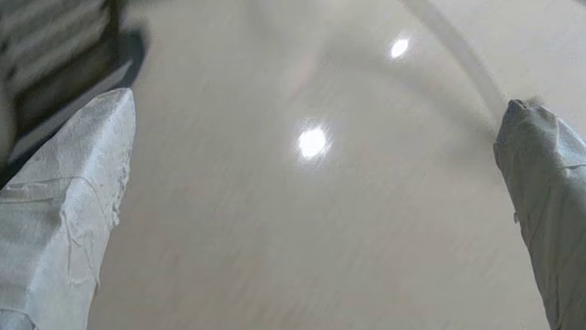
### How far off is the spot at pixel (195, 165) from whoever took this picture in centimeters? Leave out the unit.
39

### Guess how far the spot at pixel (288, 312) is from the lens. Use centimeters. Leave out the unit.
35

### Based on this photo, what's the distance between the spot at pixel (105, 64) and the spot at pixel (437, 21) in centimeters? Leave out the unit.
34

### I wonder if the spot at pixel (437, 21) is further away from the camera than the spot at pixel (289, 83).
yes

### Of the spot at pixel (487, 138) and the spot at pixel (105, 64), which sits deeper in the scene?
spot at pixel (487, 138)

### How much distance lies between the spot at pixel (289, 83) and the spot at pixel (487, 138), point to point in centimeters? Leave out the unit.
18

